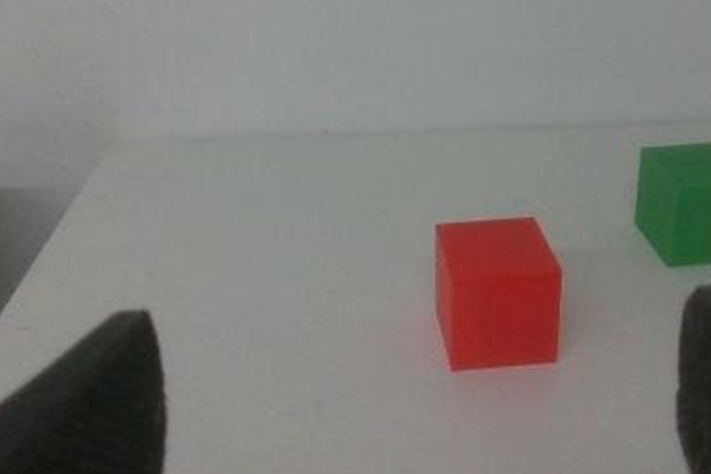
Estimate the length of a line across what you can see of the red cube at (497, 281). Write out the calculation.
Actual span: about 6.8 cm
Endpoints: (493, 219), (504, 364)
Span in the image = sqrt((504 - 493)^2 + (364 - 219)^2) = 145 px
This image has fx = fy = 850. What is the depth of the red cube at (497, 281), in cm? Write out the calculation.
Depth = focal length * actual span / span in the image = 850 * 6.8 / 145 = 39.9 cm
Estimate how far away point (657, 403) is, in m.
0.377
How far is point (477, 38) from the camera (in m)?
0.639
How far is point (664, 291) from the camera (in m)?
0.459
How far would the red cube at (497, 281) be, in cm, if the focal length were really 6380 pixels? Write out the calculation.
Depth = focal length * actual span / span in the image = 6380 * 6.8 / 145 = 299.2 cm
